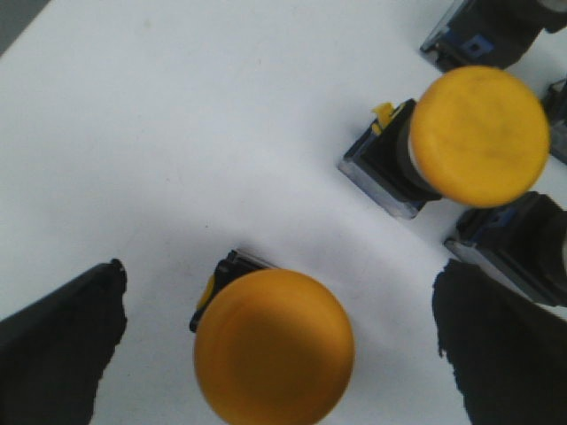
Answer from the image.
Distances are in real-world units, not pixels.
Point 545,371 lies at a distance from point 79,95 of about 17.4 cm.
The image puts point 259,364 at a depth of 10.1 cm.
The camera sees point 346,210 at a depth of 18.4 cm.
